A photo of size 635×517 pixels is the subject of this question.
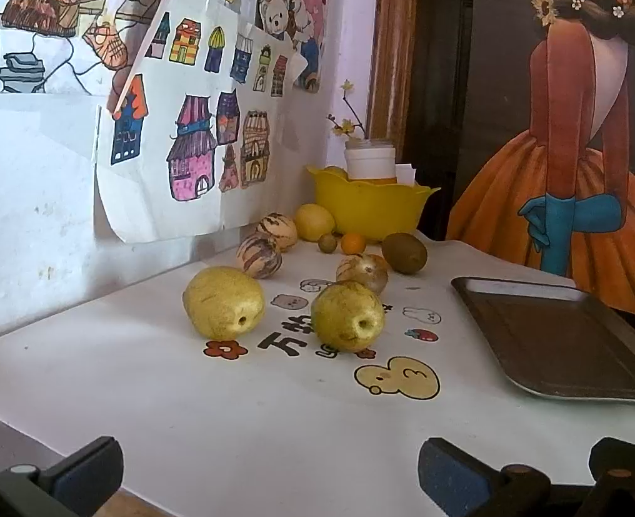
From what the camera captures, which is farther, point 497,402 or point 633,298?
point 633,298

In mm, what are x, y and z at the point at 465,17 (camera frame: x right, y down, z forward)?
(348, -565, 930)

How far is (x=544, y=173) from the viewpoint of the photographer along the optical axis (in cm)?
94.6

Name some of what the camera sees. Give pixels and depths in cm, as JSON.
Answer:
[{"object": "white paper-covered table", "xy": [266, 425], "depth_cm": 23.8}]

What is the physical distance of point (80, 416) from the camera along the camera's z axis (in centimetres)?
21.3

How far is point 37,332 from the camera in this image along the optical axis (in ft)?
0.928

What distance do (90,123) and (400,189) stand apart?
0.460 metres

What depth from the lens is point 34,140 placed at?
279 mm

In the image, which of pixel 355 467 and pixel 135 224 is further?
pixel 135 224

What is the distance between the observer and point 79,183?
33.1 centimetres

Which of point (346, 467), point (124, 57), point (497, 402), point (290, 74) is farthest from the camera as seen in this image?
point (290, 74)

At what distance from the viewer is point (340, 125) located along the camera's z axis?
32.47 inches

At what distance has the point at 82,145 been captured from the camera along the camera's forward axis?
0.325 m

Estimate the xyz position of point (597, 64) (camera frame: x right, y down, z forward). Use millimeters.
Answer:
(636, -461, 844)

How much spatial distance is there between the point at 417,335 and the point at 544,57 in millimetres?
841

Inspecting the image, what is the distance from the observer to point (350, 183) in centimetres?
67.2

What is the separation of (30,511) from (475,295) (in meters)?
0.537

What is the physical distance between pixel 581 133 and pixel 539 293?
567 millimetres
